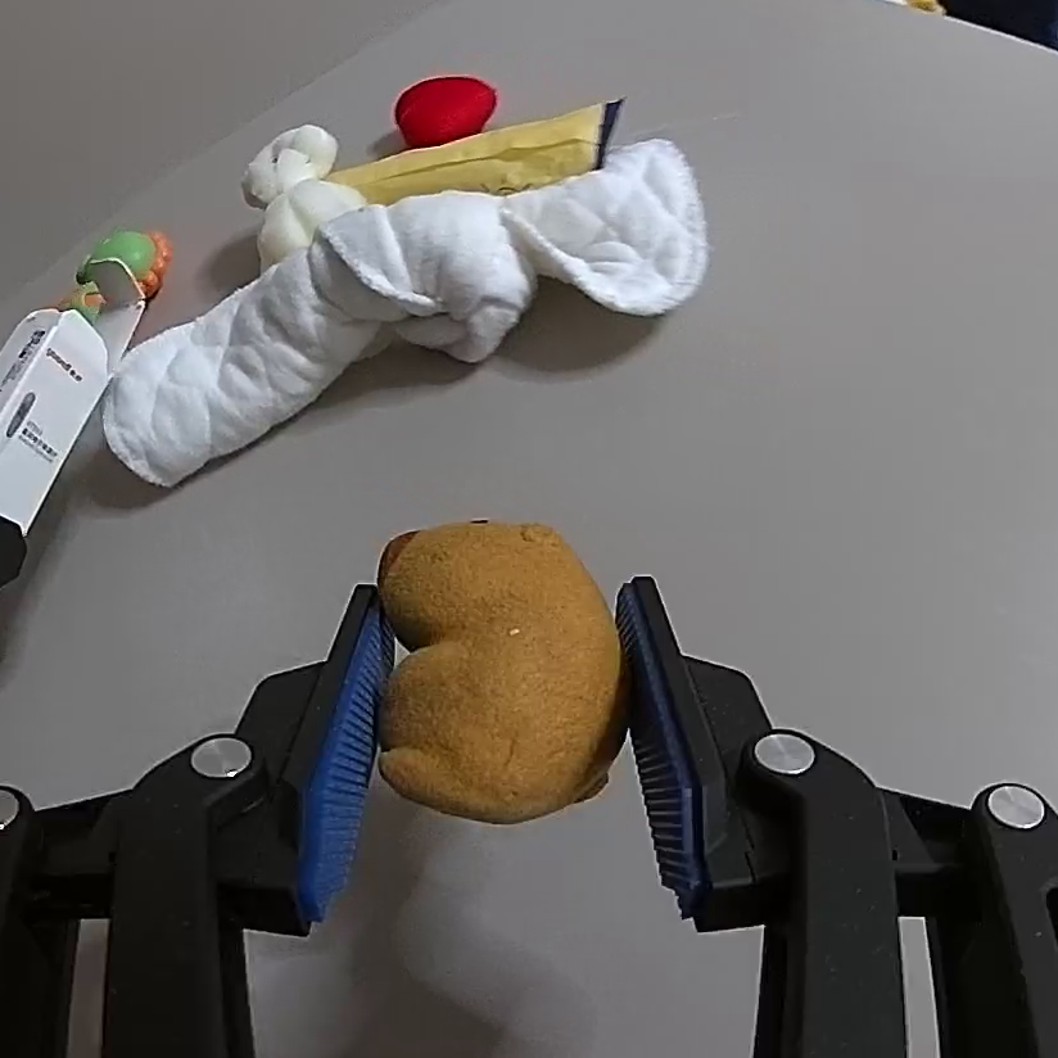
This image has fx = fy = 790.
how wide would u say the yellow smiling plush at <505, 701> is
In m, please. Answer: approximately 0.031 m
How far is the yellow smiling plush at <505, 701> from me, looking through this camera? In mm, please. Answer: approximately 95 mm
